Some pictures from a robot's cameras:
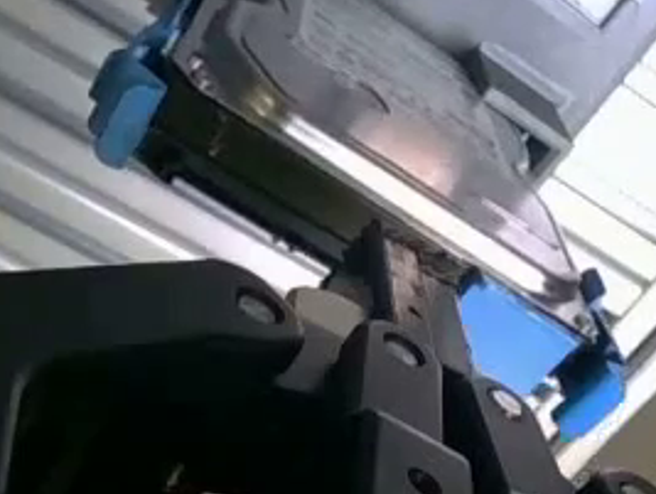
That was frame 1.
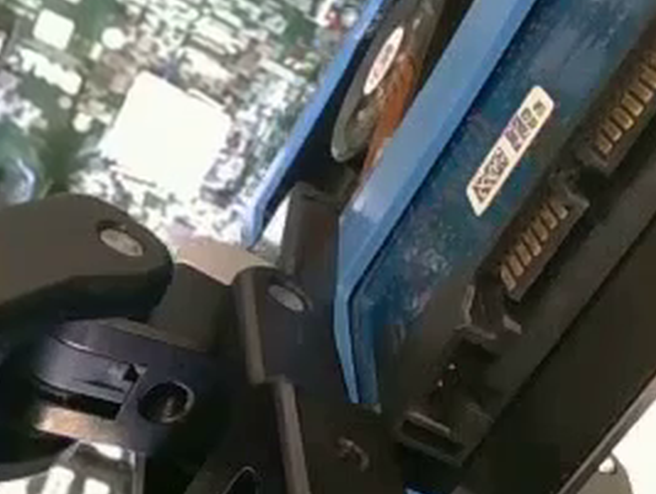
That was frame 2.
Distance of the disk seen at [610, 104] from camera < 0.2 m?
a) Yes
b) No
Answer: a
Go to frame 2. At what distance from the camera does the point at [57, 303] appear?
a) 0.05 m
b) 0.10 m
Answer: b
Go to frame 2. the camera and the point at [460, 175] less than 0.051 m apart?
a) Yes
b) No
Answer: b
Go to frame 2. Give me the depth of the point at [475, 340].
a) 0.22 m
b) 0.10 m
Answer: b
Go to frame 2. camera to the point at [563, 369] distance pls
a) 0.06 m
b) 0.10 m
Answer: b
